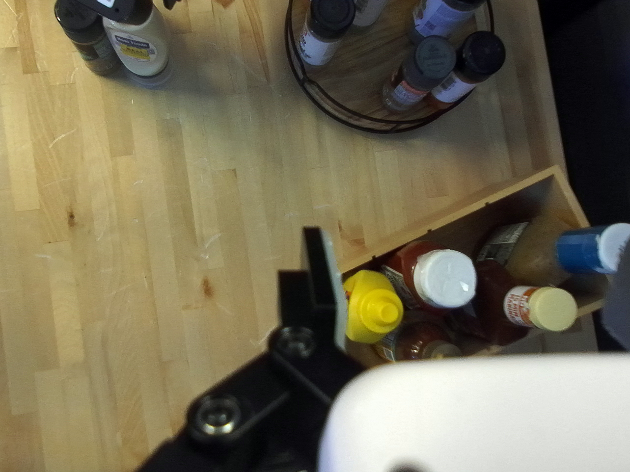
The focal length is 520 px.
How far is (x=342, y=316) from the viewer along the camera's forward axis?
0.419 ft

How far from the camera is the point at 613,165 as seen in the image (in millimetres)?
822

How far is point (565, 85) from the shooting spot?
2.919ft

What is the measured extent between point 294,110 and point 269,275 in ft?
0.65

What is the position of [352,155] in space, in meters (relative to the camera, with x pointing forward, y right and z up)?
(0.627, 0.044, 0.096)

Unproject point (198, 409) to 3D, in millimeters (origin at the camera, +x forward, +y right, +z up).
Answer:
(102, -24, -35)

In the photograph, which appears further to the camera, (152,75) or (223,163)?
(223,163)

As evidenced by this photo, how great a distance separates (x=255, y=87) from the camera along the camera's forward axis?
2.005 ft

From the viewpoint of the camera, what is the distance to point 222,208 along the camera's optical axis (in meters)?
0.59

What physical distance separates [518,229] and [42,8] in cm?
58.6

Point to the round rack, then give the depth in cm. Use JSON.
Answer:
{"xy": [358, 76], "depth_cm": 60.9}

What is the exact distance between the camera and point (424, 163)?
0.64 m

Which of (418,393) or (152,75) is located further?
(152,75)

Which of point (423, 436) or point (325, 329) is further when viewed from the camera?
point (325, 329)

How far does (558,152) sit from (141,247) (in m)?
0.52

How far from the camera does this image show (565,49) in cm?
88.1

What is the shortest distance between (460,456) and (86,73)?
0.62 meters

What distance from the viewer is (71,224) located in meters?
0.56
